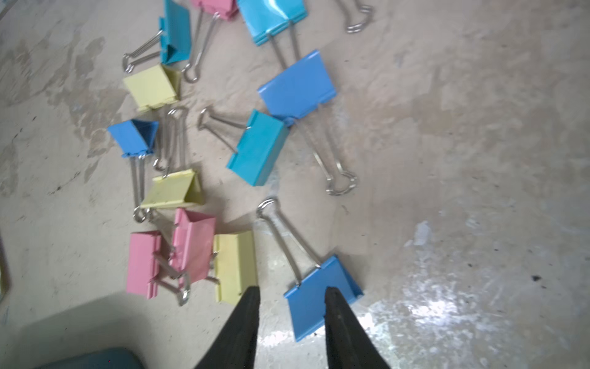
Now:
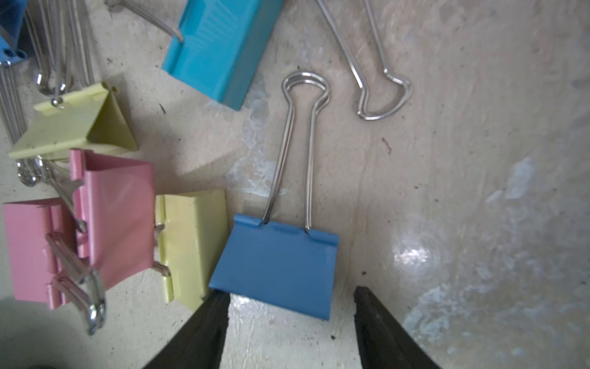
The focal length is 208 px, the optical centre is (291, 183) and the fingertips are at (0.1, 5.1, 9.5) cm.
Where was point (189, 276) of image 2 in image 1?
[230, 283]
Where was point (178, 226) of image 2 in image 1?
[226, 252]
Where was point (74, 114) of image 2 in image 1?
[175, 185]
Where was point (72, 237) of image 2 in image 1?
[167, 254]
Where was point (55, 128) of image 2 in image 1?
[165, 192]
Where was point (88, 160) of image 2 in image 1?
[188, 215]
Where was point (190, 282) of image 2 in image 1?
[230, 286]
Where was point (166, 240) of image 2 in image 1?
[218, 260]
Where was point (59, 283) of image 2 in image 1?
[158, 281]
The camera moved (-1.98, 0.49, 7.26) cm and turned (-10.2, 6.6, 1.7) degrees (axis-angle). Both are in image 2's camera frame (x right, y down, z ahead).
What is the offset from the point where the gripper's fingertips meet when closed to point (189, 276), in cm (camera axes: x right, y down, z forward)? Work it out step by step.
Match in image 1: (230, 283)
Lens distortion: small, but non-square pixels can throw off triangulation
Depth ≈ 9.6 cm
Right of the camera ≈ -4.8 cm
Down from the camera ≈ 4.1 cm
Offset = (right, down, depth) − fingertips = (-4.8, 4.1, 9.6) − (0.1, 5.1, 9.5) = (-4.9, -1.0, 0.1) cm
Between the fingers? maybe
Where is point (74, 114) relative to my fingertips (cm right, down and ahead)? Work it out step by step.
Match in image 1: (175, 185)
Lens distortion: small
With the camera's turn undone = (175, 185) rotated by (10.2, -6.6, -1.7) degrees = (139, 150)
Disparity in x = 139 − 74 = 65 px
Pixels from centre = 139 − 291 = -152 px
Depth = (focal length × move right − pixels from centre × move ahead) ÷ disparity = (208 × (-1.98) − (-152) × 7.26) ÷ 65 = (-411.84 − (-1103.52)) ÷ 65 = 691.68 ÷ 65 = 10.6 cm
Right of the camera ≈ -11.2 cm
Down from the camera ≈ -3.3 cm
Offset = (right, down, depth) − fingertips = (-11.2, -3.3, 10.6) − (0.1, 5.1, 9.5) = (-11.3, -8.4, 1.1) cm
Between the fingers? no
